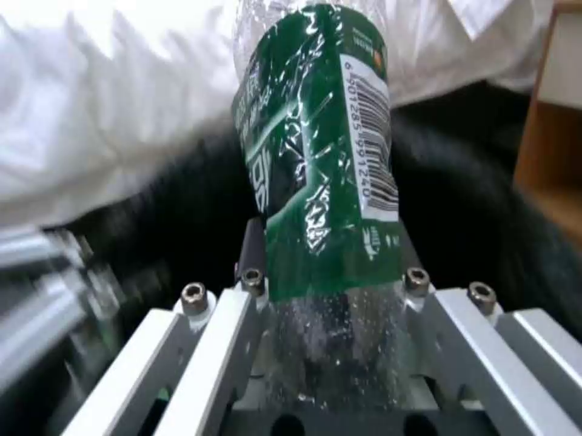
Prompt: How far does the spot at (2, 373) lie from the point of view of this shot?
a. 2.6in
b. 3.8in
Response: b

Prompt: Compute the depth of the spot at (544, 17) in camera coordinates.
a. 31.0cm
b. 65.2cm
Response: b

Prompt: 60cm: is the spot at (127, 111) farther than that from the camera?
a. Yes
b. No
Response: b

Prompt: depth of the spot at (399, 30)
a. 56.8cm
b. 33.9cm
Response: a

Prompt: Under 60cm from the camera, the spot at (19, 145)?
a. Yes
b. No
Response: a

